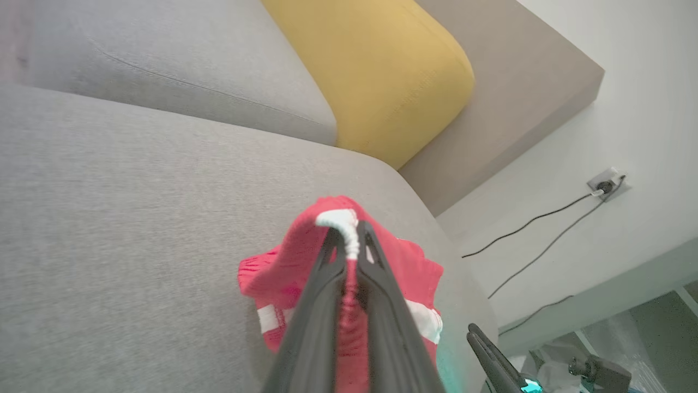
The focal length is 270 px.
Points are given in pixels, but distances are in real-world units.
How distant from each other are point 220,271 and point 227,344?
6.2cm

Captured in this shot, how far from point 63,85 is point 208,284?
14.30 inches

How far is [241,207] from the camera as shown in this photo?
0.293 metres

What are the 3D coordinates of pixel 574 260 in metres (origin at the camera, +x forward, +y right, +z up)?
(0.846, 0.732, -0.168)

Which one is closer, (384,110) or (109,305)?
(109,305)

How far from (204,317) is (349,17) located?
2.560ft

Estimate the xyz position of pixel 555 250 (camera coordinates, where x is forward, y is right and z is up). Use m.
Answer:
(0.873, 0.689, -0.141)

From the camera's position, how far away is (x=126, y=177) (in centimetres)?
23.5

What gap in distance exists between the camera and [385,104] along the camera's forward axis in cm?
65.0

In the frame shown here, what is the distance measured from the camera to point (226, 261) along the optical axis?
24.1 cm

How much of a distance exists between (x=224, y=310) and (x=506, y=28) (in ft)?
3.236

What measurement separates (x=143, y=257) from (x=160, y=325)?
0.055 metres

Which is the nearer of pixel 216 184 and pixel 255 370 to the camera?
pixel 255 370

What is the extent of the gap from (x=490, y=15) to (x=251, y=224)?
94.5 centimetres

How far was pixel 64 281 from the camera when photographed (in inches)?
6.27

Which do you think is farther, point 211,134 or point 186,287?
point 211,134

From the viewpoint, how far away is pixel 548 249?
0.883m

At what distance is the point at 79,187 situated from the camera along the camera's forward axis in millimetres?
203

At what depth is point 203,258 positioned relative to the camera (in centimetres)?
22.8

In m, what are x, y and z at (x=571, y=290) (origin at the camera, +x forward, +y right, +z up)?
(0.858, 0.736, -0.272)

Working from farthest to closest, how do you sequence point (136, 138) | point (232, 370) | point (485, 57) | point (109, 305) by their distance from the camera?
point (485, 57) > point (136, 138) > point (232, 370) > point (109, 305)

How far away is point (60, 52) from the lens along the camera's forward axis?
1.021 feet

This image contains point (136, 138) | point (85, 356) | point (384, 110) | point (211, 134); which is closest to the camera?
point (85, 356)
